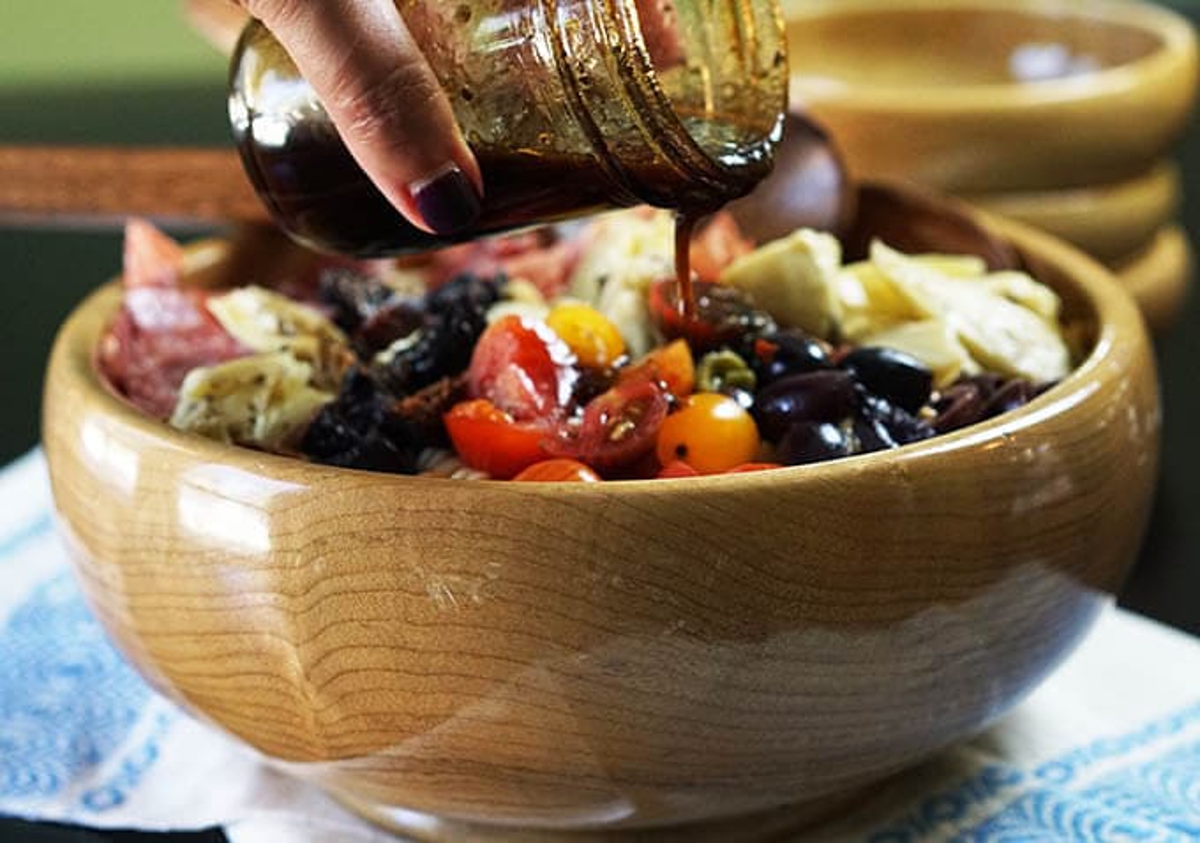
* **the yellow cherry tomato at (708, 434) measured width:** 0.021m
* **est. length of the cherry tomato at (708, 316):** 0.029m
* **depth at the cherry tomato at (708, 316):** 0.595m
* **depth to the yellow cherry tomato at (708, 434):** 0.543m
